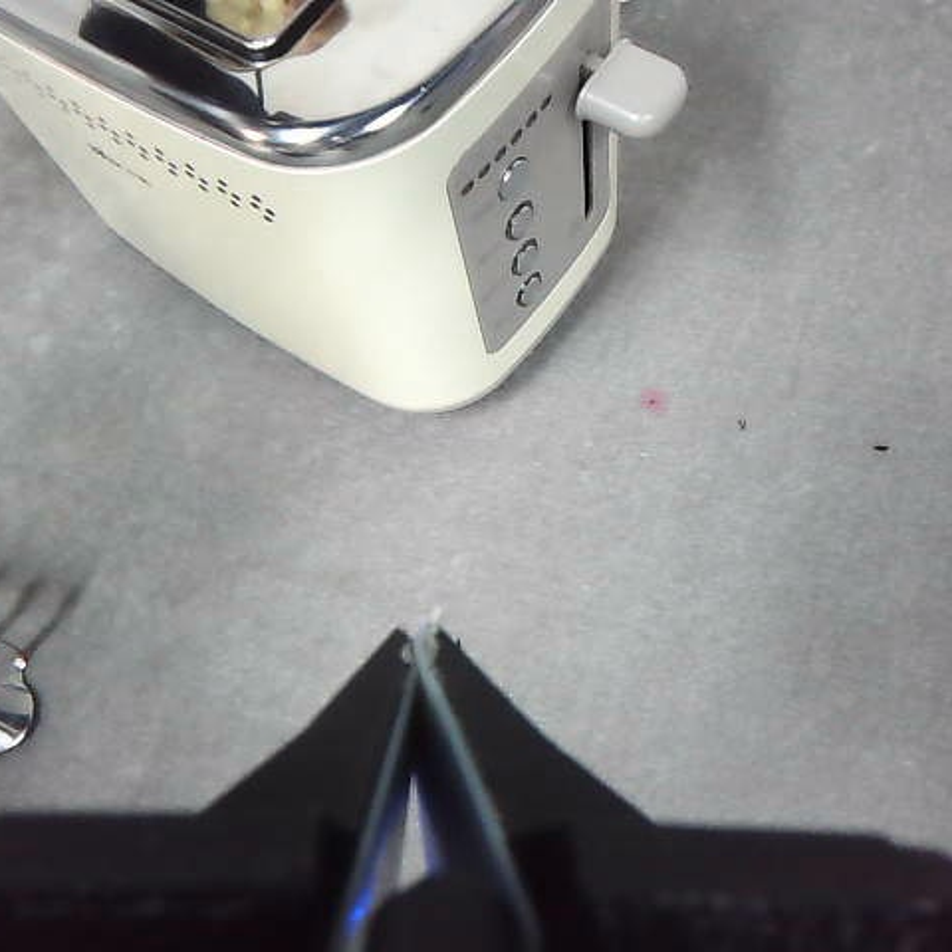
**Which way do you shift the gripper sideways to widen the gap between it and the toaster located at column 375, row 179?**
Right.

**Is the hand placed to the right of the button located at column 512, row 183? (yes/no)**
No.

